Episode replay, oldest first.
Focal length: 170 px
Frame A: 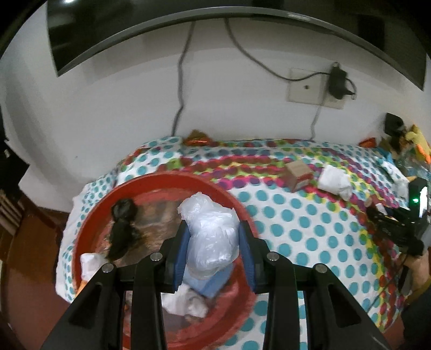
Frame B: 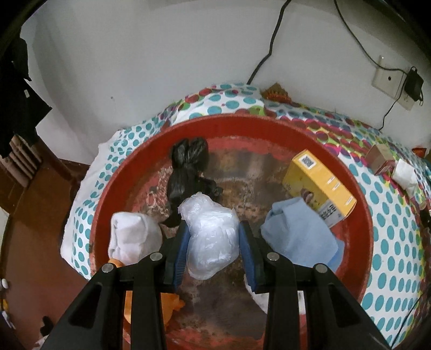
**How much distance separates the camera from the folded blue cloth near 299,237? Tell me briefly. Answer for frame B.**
0.130 meters from the camera.

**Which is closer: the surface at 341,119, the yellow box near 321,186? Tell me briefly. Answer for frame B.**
The yellow box near 321,186, it seems.

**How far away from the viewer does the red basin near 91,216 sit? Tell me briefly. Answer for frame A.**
0.256 meters or so.

